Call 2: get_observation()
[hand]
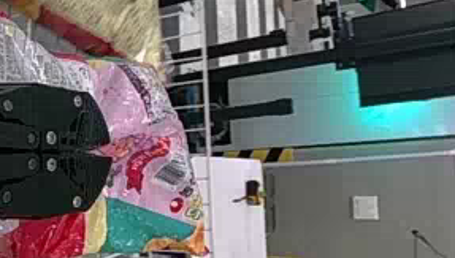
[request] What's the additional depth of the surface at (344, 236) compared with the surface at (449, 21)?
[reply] 0.72 m
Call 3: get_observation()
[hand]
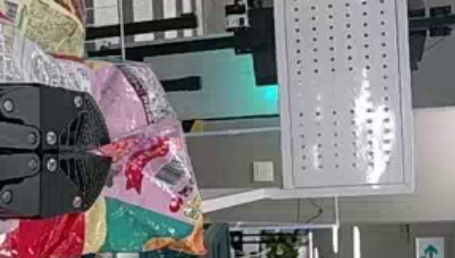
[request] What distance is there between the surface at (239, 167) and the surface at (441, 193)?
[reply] 1.20 m
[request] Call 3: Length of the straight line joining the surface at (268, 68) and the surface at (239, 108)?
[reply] 0.71 m
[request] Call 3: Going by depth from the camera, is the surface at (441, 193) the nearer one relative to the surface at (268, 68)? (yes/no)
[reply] no
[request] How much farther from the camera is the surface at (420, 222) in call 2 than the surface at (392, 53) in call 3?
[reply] 1.18 m
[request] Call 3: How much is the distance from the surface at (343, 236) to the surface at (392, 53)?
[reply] 2.83 m
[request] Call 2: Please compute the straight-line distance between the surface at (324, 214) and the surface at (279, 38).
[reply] 0.97 m
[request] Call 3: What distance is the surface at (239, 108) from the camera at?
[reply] 2.22 m
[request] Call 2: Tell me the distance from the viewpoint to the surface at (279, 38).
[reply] 1.63 m
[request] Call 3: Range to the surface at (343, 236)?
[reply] 3.00 m
